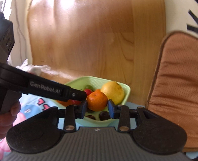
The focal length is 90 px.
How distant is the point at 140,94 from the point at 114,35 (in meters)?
0.195

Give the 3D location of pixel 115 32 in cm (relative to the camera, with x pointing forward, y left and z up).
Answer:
(23.0, -5.1, 13.0)

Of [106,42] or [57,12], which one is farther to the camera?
[57,12]

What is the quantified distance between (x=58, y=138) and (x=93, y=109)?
0.286 ft

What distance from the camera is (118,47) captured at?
0.826 ft

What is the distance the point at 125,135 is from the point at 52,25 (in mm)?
454

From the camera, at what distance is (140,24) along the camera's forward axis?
186 mm

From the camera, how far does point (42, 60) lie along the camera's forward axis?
0.485m

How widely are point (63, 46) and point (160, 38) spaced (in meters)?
0.350

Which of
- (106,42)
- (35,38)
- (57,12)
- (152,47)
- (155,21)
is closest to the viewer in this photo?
(155,21)

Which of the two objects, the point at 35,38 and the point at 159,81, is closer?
the point at 159,81

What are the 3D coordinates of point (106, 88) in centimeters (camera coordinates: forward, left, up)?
(23.5, -2.4, -2.4)

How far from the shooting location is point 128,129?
54 mm

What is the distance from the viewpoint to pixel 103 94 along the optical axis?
0.451ft

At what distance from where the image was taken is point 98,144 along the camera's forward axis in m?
0.042

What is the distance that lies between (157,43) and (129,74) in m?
0.129

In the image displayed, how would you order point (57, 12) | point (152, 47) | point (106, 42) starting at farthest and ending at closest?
point (57, 12)
point (106, 42)
point (152, 47)

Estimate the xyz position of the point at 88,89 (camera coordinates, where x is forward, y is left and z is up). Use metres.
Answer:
(0.279, 0.024, -0.032)

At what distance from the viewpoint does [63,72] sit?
416mm

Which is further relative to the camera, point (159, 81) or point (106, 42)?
point (106, 42)

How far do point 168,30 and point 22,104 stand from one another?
0.492 m

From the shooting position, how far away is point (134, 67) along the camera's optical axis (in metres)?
0.257

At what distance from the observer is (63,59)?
1.255ft
